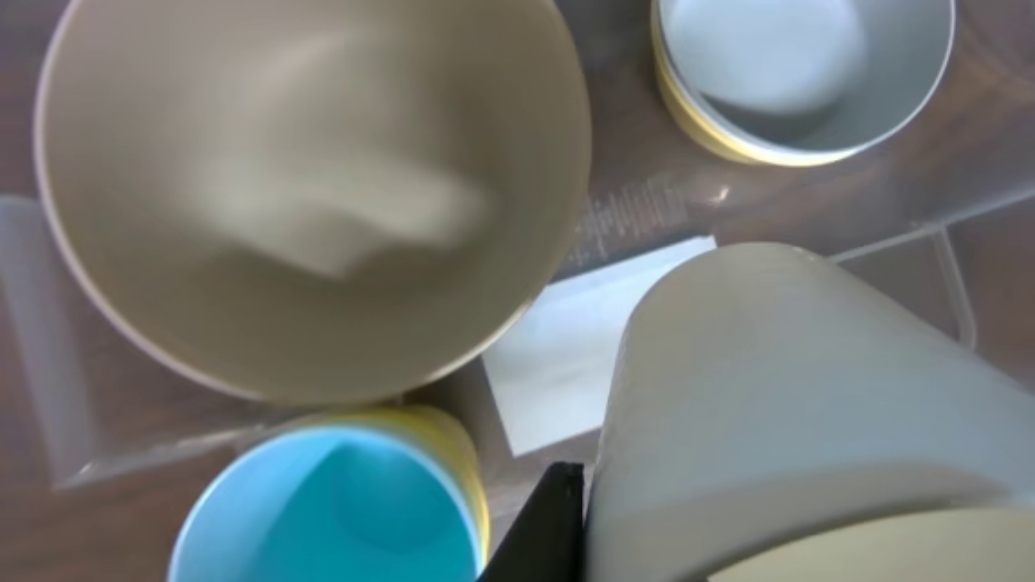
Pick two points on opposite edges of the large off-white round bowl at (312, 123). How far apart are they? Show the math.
Actual size ≈ 16.3 cm
Edge pixels: (40, 181), (585, 181)
Size in the image = 585 − 40 = 545 px
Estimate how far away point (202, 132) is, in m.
0.218
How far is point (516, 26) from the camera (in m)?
0.200
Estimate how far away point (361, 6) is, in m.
0.216
